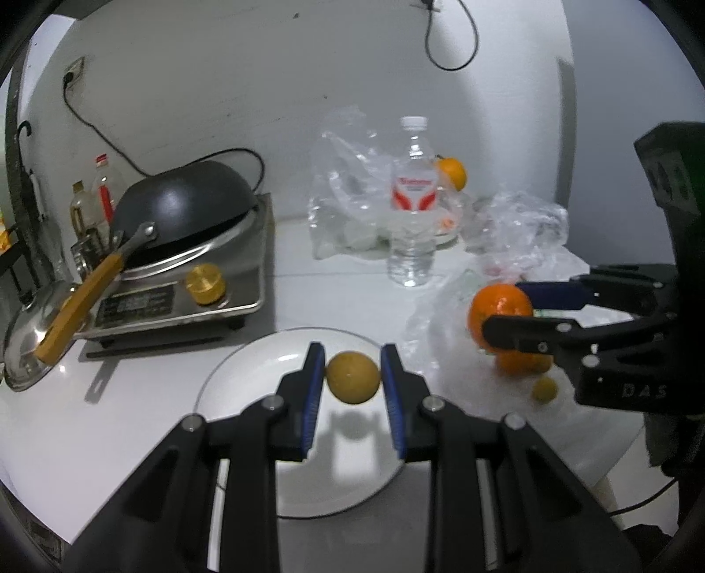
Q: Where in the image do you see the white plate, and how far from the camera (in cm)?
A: (247, 384), 22 cm
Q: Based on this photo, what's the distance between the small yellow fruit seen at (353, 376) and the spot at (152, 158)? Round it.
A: 71 cm
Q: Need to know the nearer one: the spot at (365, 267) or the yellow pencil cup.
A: not visible
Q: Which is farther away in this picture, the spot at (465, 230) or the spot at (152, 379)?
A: the spot at (465, 230)
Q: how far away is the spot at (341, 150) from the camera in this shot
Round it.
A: 36 cm
